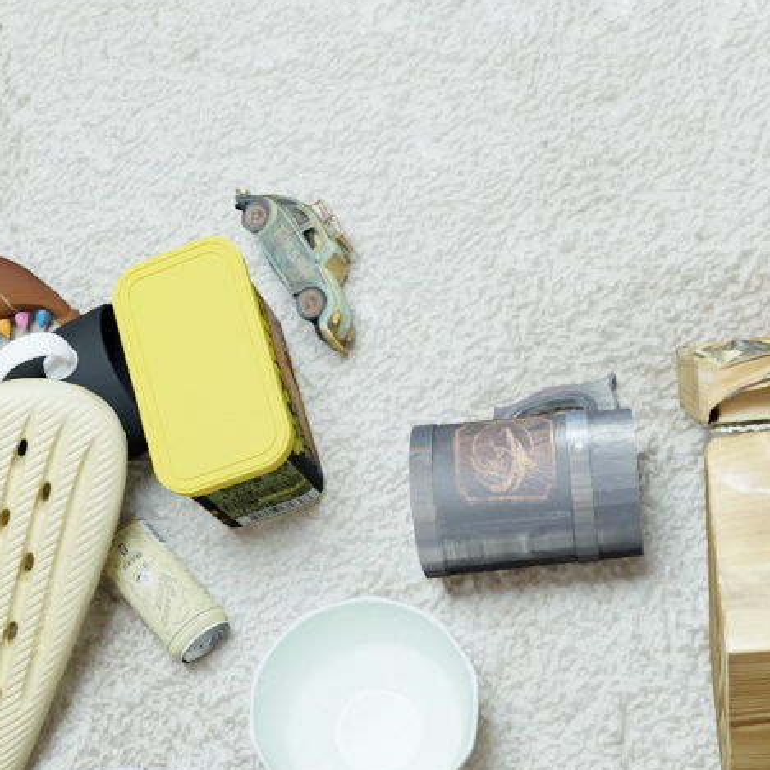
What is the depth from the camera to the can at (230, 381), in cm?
81.5
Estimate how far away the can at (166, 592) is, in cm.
83.9
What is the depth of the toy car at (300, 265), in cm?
84.3
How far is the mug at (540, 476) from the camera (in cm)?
77.4
